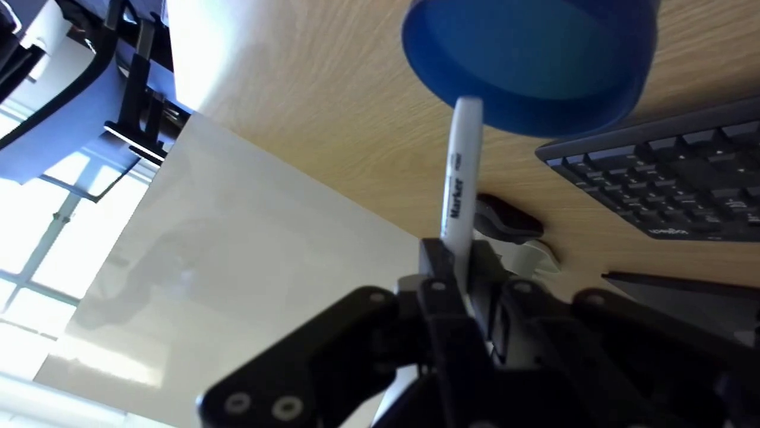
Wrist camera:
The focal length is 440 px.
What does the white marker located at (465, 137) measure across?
Roughly 11 millimeters.
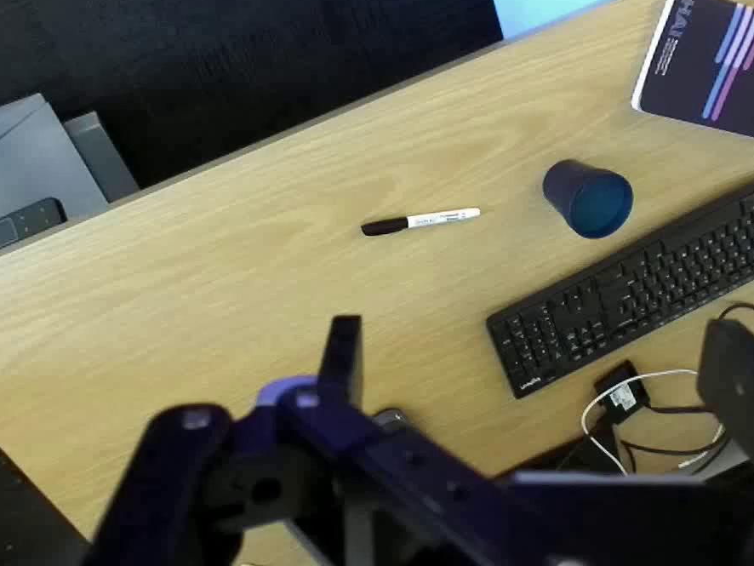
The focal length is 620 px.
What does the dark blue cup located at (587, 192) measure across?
Roughly 71 millimeters.
